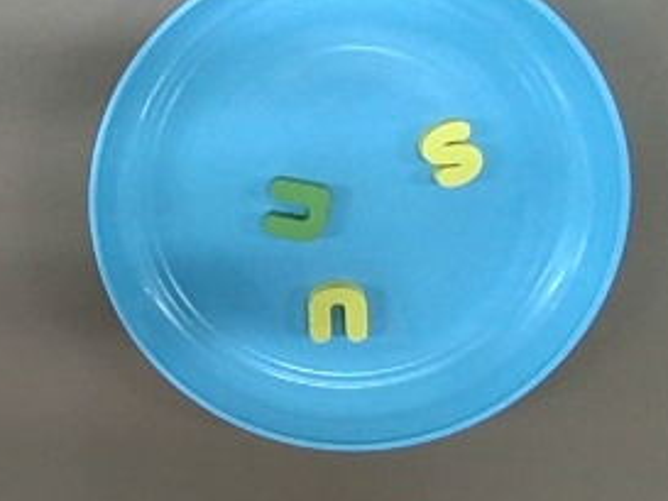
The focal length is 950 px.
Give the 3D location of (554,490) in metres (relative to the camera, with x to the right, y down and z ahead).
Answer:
(0.091, 0.101, 0.430)

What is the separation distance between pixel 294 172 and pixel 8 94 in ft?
0.386

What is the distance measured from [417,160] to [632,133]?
8.2cm

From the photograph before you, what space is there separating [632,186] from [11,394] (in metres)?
0.268

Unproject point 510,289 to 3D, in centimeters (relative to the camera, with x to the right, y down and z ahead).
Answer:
(6.7, 1.5, 39.1)

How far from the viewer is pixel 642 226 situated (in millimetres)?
396

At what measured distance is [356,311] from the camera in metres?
0.387

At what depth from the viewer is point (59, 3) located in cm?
34.9

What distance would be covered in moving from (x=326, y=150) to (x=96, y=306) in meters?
0.116

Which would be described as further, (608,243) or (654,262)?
(654,262)

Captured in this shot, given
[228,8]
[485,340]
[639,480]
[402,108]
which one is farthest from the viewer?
[639,480]

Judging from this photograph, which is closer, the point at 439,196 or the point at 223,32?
the point at 223,32

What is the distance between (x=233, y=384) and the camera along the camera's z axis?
386 millimetres

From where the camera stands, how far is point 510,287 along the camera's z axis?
39.1cm

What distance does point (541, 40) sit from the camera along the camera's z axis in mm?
352

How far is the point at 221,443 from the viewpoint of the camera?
0.413 metres

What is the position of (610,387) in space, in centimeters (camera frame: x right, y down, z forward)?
(11.0, 5.5, 41.7)

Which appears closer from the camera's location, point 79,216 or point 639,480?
point 79,216

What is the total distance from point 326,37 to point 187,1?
0.057 m

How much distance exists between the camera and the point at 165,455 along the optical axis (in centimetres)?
41.3

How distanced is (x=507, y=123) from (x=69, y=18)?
172 millimetres

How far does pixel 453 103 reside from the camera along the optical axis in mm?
369

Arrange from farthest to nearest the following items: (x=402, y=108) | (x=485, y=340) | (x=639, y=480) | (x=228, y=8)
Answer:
(x=639, y=480)
(x=485, y=340)
(x=402, y=108)
(x=228, y=8)
